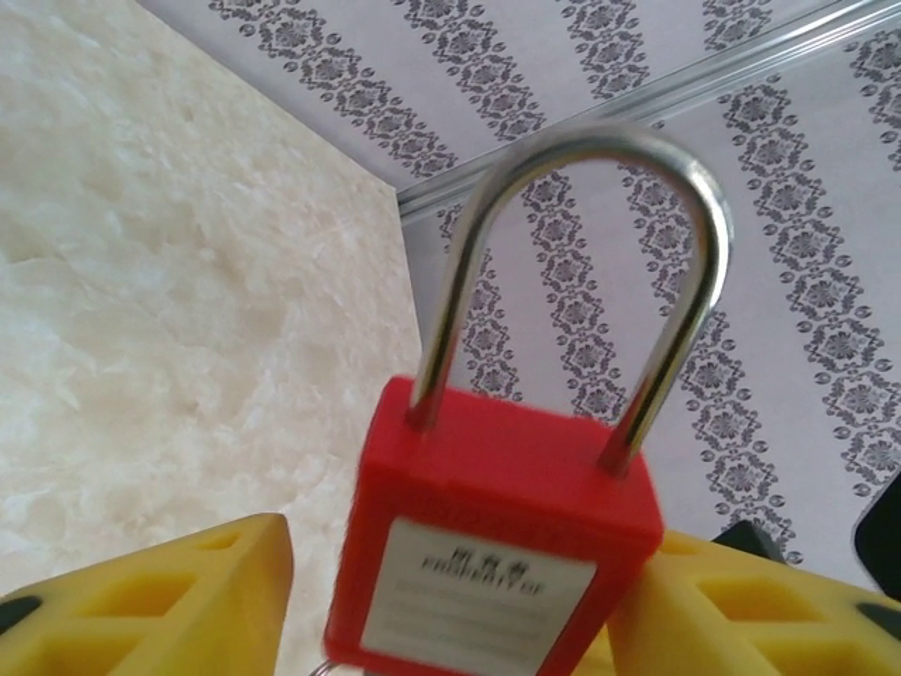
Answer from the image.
[request] Which direction and how far sideways to align the fingertips with the padlock near column 500, row 523?
[reply] right 0.7 centimetres
[request] Up-down offset from the TCP line to the padlock near column 500, row 523, per the wrist camera?
[reply] up 2.2 centimetres
[request] Please tell me the depth of the padlock near column 500, row 523 as seen from the camera.
[reply] 6.8 centimetres
